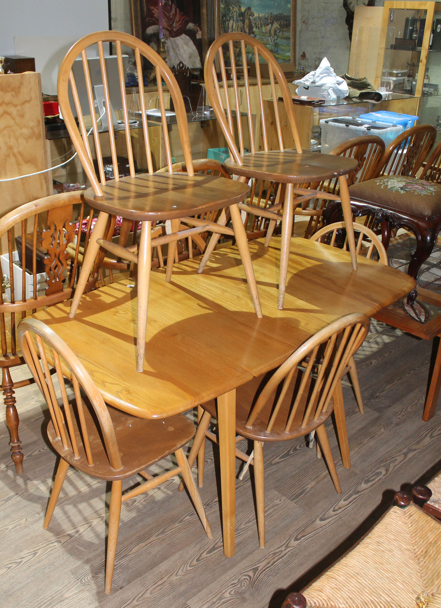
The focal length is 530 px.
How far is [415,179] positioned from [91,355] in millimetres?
2001

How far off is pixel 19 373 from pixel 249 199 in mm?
1428

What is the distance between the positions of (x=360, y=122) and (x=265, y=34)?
3343 mm

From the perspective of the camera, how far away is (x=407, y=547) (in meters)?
1.29

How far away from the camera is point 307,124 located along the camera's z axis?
3340mm

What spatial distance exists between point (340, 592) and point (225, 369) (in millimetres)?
567

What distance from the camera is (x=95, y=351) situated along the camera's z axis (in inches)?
56.3

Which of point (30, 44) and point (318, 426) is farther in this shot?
point (30, 44)

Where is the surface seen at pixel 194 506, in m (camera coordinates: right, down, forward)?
(-0.09, 0.68, 1.76)

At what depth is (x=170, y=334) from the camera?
1.52m

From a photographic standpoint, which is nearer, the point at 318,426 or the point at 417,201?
the point at 318,426

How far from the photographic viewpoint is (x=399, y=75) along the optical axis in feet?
14.4

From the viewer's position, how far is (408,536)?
1.32m

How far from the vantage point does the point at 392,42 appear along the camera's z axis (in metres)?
4.49

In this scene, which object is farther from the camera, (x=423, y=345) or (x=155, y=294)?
(x=423, y=345)

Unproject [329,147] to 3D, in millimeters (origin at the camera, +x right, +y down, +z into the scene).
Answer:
(709, -1021, 3432)

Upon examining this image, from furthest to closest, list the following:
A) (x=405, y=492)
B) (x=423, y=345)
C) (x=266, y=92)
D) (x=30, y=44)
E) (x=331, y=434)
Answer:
(x=266, y=92), (x=30, y=44), (x=423, y=345), (x=331, y=434), (x=405, y=492)

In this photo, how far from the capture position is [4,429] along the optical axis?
6.81 feet

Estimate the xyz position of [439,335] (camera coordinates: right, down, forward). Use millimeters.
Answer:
(938, 137, 2262)

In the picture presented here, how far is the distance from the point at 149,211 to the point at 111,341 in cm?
40

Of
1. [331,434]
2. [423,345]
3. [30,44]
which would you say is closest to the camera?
[331,434]

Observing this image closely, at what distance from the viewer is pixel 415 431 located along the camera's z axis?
221cm

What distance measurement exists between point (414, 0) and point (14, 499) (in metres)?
4.98
